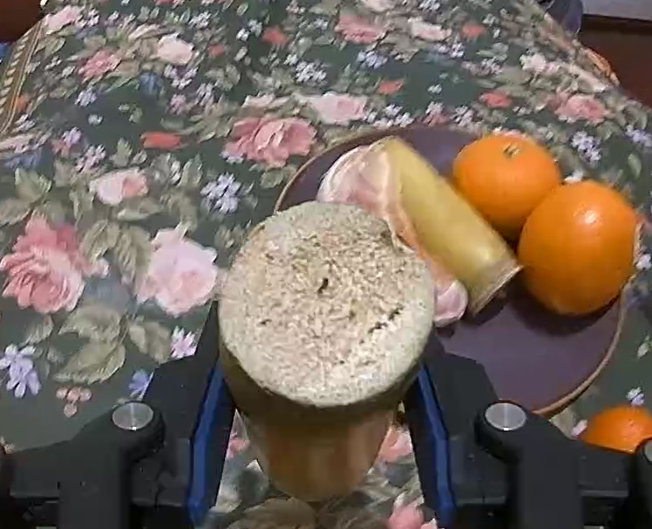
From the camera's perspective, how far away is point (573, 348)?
25.0 centimetres

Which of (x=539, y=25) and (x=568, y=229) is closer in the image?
(x=568, y=229)

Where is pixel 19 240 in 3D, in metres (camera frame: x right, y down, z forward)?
(-0.161, -0.007, 0.250)

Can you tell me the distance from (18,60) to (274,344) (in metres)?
0.56

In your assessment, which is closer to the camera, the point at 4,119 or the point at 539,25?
the point at 4,119

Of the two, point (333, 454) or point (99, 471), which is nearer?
point (99, 471)

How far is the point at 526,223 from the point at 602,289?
0.05 m

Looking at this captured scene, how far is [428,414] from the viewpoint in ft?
0.28

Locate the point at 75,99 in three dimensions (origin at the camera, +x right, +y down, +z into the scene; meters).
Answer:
(-0.214, -0.134, 0.406)

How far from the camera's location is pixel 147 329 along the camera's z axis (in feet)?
0.80

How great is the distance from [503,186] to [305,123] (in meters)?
0.15

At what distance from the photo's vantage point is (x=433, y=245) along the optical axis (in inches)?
10.27

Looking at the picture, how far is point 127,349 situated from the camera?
23.3 centimetres

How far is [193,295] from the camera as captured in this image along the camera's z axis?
0.26 m

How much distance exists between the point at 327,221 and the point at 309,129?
11.15 inches

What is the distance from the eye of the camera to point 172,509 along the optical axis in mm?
69

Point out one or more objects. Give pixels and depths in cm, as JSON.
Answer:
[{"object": "floral tablecloth", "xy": [182, 106], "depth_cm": 39.1}, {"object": "pomelo wedge", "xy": [365, 176], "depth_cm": 27.3}, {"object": "dark round plate", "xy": [531, 350], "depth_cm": 25.5}, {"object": "yellow sugarcane stick", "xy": [326, 307], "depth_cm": 7.8}, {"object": "small orange", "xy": [622, 429], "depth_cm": 19.7}]

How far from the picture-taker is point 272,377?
0.253ft
